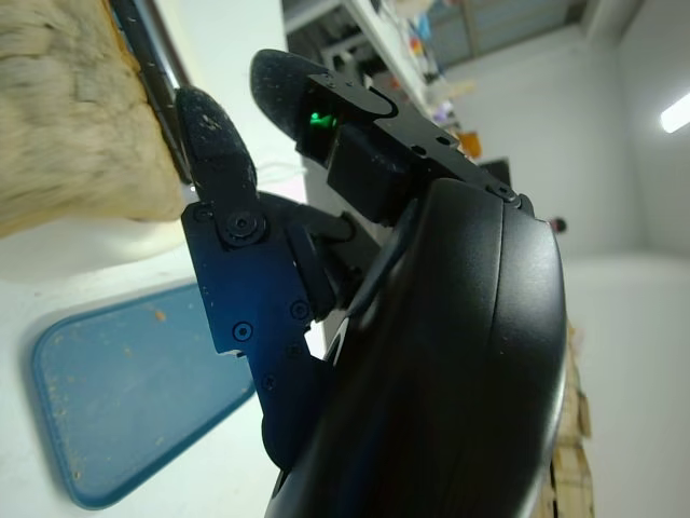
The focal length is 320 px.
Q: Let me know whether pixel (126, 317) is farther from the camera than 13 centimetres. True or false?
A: True
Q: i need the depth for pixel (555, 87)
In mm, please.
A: 4000 millimetres
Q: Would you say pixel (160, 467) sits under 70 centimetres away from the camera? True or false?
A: True
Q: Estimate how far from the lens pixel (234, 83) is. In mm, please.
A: 471 millimetres
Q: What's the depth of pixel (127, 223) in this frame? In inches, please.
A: 6.6 inches
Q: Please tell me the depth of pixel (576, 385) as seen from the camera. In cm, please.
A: 282.7 centimetres
